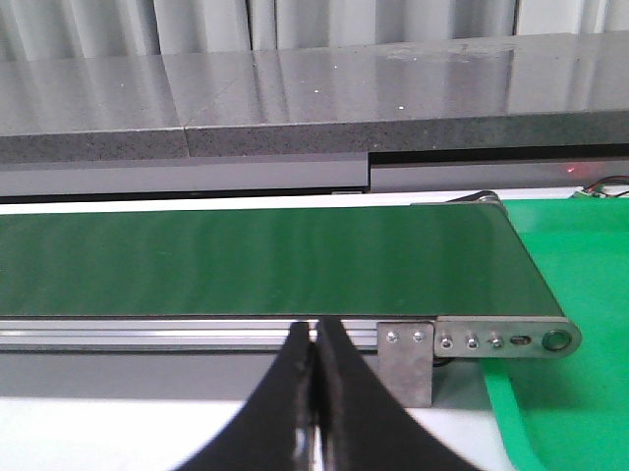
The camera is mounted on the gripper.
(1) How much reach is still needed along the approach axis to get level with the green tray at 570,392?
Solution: 16cm
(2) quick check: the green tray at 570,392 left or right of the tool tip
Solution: right
